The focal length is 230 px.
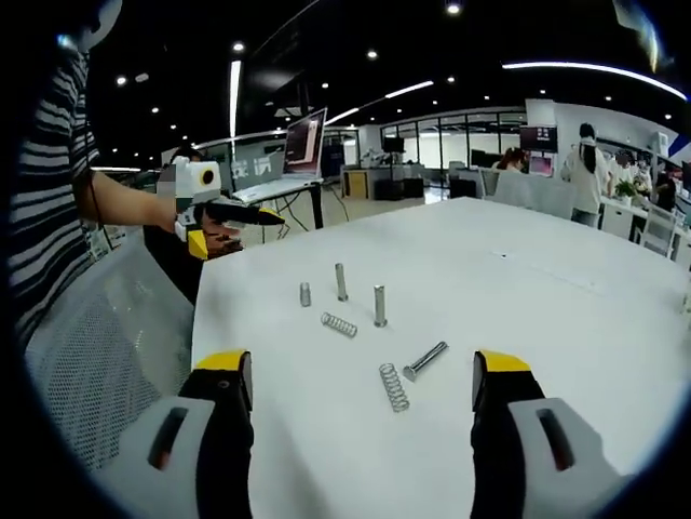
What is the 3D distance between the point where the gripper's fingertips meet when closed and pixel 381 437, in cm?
8.7

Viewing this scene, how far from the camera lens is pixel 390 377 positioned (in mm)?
201

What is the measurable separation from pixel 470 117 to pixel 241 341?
6011 mm

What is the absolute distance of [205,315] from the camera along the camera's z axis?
315 millimetres

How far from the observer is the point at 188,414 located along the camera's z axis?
0.215 feet

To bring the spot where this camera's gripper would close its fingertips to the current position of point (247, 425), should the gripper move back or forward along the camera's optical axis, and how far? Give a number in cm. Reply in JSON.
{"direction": "back", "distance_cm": 3.3}

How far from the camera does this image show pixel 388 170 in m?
4.981

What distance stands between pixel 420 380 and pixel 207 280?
18.34 inches

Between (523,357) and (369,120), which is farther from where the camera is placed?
(369,120)

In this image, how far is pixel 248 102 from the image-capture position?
11.510 ft

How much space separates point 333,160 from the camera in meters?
5.169

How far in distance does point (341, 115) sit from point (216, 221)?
570.9cm

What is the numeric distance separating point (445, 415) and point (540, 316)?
0.207 meters

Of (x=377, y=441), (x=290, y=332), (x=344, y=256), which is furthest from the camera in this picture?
(x=344, y=256)

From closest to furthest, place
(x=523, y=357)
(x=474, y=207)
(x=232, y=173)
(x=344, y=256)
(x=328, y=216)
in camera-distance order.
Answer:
(x=523, y=357)
(x=344, y=256)
(x=474, y=207)
(x=328, y=216)
(x=232, y=173)

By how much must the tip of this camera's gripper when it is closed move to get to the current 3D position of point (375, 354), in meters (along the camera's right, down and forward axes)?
(0.019, 0.045, 0.108)

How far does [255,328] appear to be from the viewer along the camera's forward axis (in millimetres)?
287

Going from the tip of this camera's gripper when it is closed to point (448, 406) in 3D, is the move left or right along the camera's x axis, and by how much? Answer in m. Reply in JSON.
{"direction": "right", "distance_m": 0.079}

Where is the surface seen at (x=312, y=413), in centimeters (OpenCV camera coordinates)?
(-3.7, 14.0, 16.7)

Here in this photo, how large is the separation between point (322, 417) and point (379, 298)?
15.3 centimetres

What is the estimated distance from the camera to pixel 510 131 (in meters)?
3.745

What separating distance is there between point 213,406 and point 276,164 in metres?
5.660

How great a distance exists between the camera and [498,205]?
34.81 inches

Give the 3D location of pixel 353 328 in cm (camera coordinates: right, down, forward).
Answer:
(-0.1, 8.9, 27.4)

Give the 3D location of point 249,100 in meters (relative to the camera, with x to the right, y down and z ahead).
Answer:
(-2.090, -3.126, 3.443)

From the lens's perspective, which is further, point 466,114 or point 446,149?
point 446,149

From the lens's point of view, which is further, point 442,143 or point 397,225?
point 442,143
